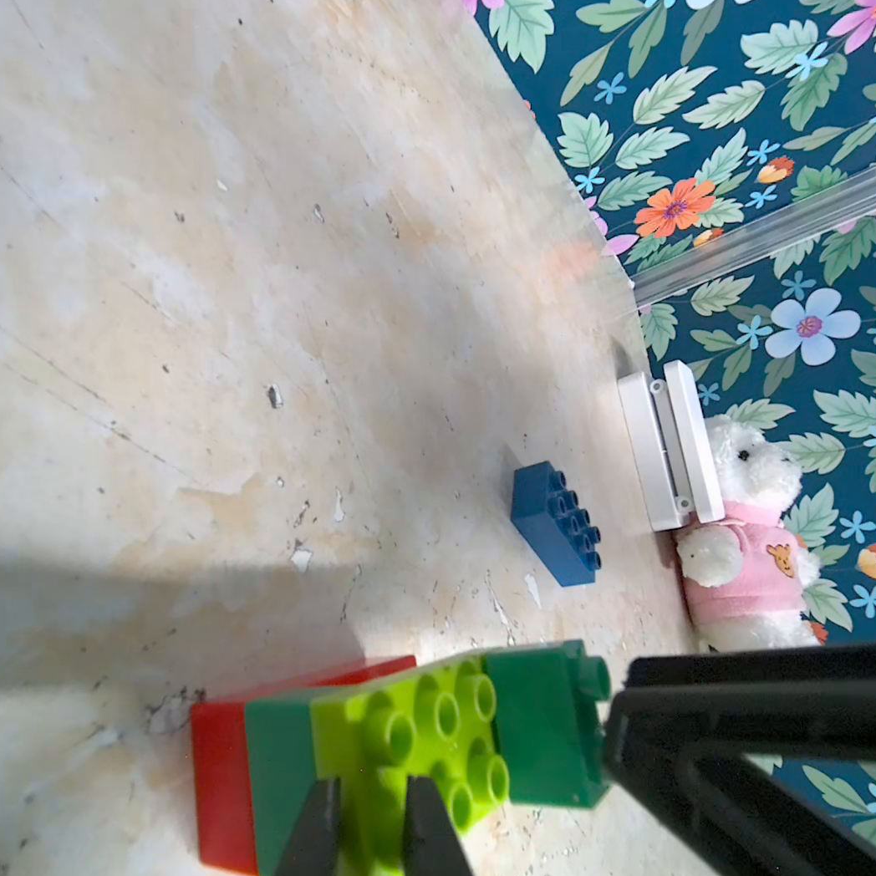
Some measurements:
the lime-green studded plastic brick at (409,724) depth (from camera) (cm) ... 9.3
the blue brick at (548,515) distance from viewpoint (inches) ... 10.0
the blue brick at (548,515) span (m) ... 0.067
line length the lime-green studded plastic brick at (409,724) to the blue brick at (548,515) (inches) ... 7.1
